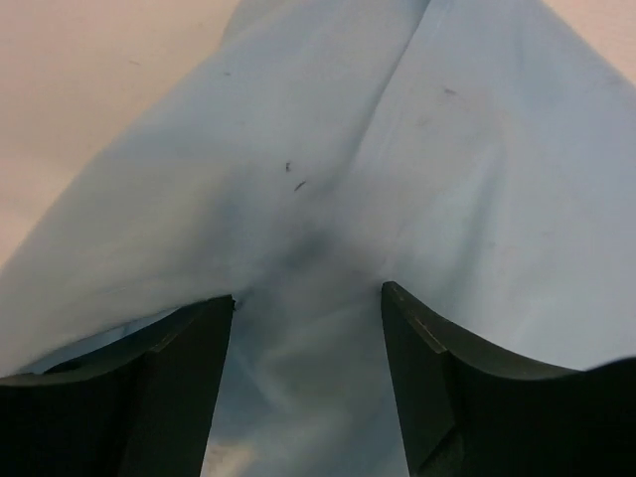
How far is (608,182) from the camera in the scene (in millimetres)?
156

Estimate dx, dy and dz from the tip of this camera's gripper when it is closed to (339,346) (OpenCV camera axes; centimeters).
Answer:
(1.3, 2.1, 0.2)

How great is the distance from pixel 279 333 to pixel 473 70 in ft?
0.426

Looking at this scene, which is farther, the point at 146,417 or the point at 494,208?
the point at 494,208

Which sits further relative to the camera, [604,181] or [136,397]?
[604,181]

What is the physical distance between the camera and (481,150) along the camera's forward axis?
0.501 ft

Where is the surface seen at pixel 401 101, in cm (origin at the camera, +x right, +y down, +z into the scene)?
(3.2, -5.4, 15.1)

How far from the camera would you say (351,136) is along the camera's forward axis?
0.483 ft

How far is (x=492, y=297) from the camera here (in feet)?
0.502

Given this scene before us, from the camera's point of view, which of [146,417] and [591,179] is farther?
[591,179]

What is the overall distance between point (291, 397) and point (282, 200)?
0.075 metres

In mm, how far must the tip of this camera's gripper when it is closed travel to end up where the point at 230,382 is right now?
45

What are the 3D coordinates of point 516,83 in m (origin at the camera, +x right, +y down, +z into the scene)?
(0.080, -0.064, 0.158)

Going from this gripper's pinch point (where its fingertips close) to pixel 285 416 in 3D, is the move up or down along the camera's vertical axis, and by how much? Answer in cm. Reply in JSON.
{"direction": "down", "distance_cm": 4.8}

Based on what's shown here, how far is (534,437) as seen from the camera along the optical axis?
5.1cm

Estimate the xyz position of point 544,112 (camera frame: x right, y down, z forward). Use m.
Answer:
(0.091, -0.052, 0.158)

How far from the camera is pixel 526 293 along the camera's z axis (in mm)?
154

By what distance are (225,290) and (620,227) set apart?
15.7 centimetres

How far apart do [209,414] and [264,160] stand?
0.087 m

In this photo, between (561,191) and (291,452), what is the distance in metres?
0.146

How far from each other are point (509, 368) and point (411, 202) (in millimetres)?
87

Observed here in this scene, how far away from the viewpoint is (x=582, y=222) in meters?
0.156

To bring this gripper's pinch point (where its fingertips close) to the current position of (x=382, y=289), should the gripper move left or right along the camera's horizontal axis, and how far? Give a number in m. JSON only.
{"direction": "right", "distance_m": 0.029}

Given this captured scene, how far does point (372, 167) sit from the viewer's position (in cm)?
14.8

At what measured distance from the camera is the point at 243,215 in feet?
0.475
